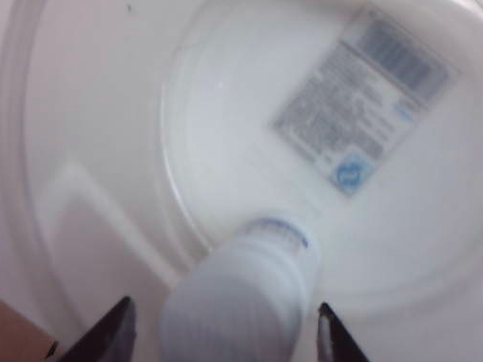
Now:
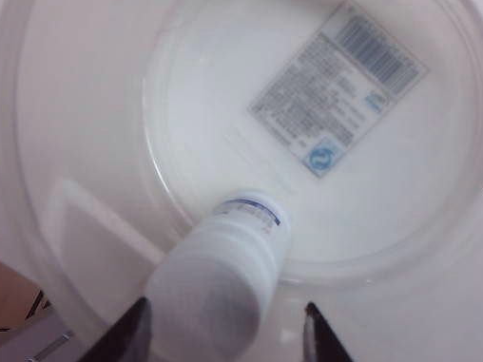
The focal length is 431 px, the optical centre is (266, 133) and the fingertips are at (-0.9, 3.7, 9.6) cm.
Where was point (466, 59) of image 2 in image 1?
out of view
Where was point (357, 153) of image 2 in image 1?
[389, 167]
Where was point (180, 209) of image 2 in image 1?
[198, 231]
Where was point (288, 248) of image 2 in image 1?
[318, 276]
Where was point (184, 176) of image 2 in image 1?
[203, 197]
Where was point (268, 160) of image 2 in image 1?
[292, 178]
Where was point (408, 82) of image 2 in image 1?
[439, 87]
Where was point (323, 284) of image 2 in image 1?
[358, 315]
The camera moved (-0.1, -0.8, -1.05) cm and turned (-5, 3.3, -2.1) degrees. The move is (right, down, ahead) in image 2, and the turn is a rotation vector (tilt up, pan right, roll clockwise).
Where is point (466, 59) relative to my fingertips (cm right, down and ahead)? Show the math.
In image 1: out of view, so can't triangulate
Depth ≈ 16.2 cm
Right of the camera = (x - centre x) · depth / focal length = (466 - 266) · 16.2 / 431 = 7.5 cm
Down from the camera = (y - centre y) · depth / focal length = (59 - 133) · 16.2 / 431 = -2.8 cm
From the fingertips = (right, down, depth) - fingertips = (7.5, -2.8, 16.2) - (-0.9, 3.7, 9.6) = (8.4, -6.5, 6.6) cm
If I closed now, would that point be between the fingertips? no
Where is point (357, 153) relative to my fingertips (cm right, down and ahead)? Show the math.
In image 1: (389, 167)
Lens distortion: small
Corrected for the turn = (389, 167) rotated by (5, -3.3, 2.1) degrees = (362, 133)
Parallax in y = 133 - 153 = -20 px
Pixels from centre = 133 - 133 = 0 px
Depth = (focal length · move down - pixels from centre · move ahead) / parallax = (431 · (-0.8) - 0 · (-1.05)) / (-20) = (-344.8 - 0) / (-20) = -344.8 / (-20) = 17.2 cm
Right of the camera = (x - centre x) · depth / focal length = (357 - 266) · 17.2 / 431 = 3.6 cm
Down from the camera = (y - centre y) · depth / focal length = (153 - 133) · 17.2 / 431 = 0.8 cm
From the fingertips = (right, down, depth) - fingertips = (3.6, 0.8, 17.2) - (-0.9, 3.7, 9.6) = (4.5, -2.9, 7.6) cm
If I closed now, would that point be between the fingertips? no
